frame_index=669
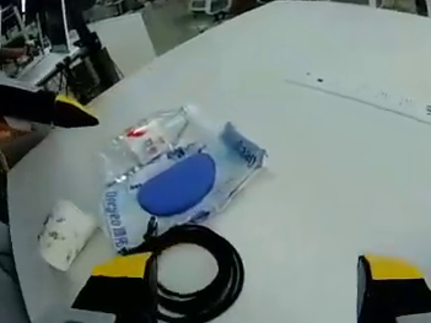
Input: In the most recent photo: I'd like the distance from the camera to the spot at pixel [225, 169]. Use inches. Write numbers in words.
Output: twelve inches
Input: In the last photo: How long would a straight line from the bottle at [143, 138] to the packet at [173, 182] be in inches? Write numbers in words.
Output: three inches
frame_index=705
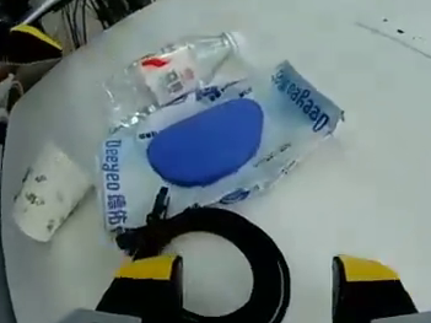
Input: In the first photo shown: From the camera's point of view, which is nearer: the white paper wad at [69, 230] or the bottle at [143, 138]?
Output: the white paper wad
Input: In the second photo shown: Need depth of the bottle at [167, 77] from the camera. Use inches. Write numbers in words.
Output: nine inches
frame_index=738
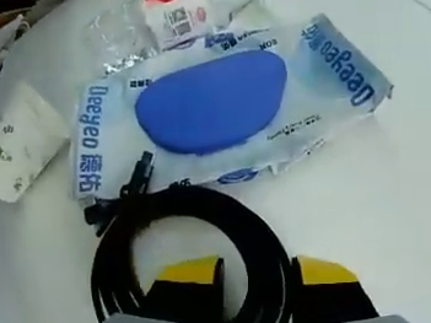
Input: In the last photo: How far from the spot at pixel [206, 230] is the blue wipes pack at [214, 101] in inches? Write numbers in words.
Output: three inches
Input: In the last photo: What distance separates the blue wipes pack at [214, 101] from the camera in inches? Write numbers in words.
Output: seven inches
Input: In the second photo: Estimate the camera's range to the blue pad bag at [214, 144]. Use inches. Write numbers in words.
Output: nine inches
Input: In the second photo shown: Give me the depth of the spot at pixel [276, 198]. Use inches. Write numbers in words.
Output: seven inches
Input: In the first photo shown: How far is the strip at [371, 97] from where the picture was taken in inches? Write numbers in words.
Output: thirteen inches
